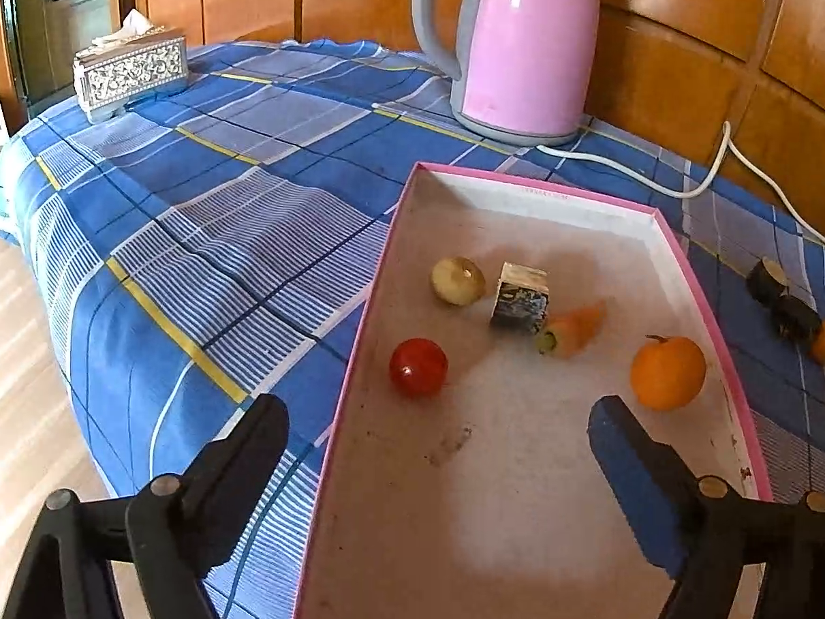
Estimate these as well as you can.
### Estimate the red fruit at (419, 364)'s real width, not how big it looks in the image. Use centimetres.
That'd be about 2.5 centimetres.

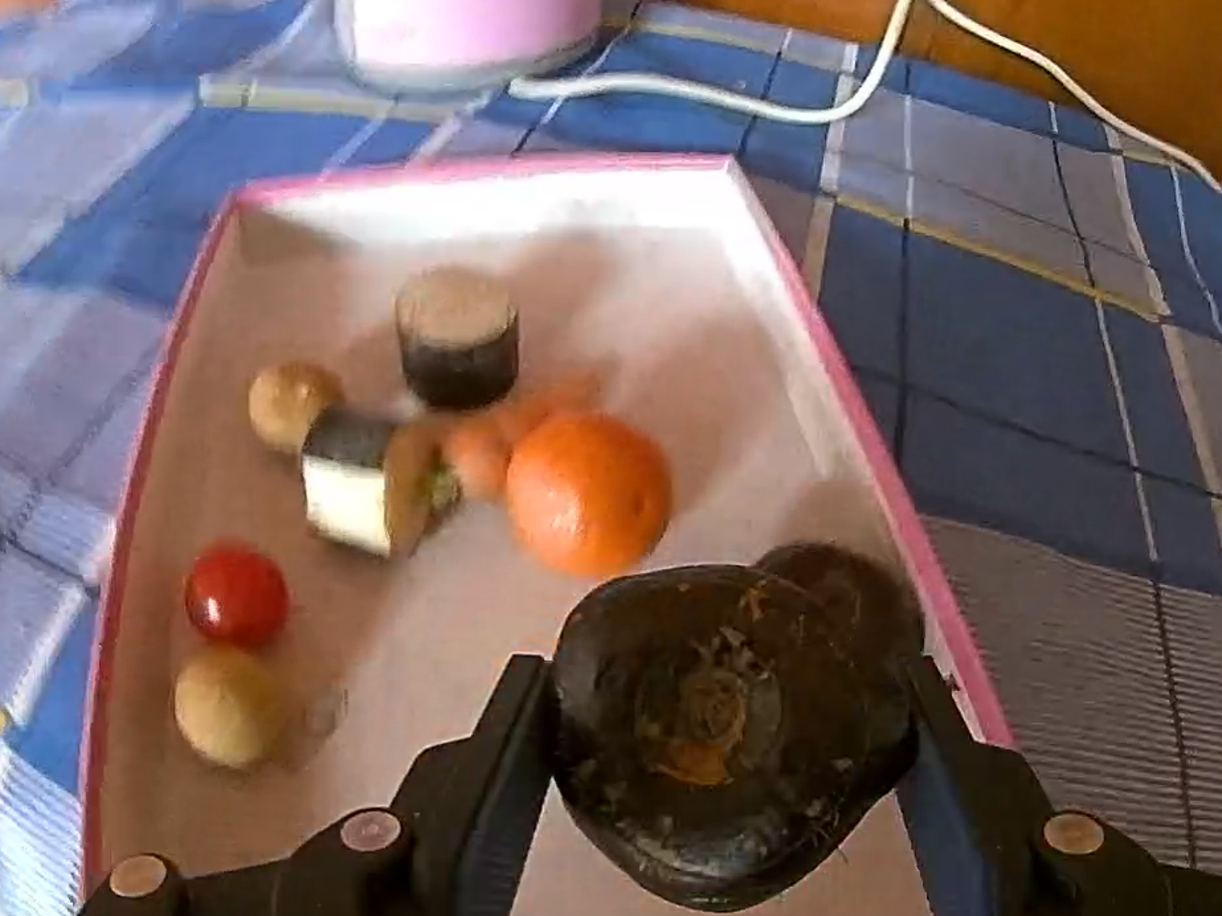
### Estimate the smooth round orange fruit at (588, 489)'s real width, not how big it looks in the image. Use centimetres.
That'd be about 3.8 centimetres.

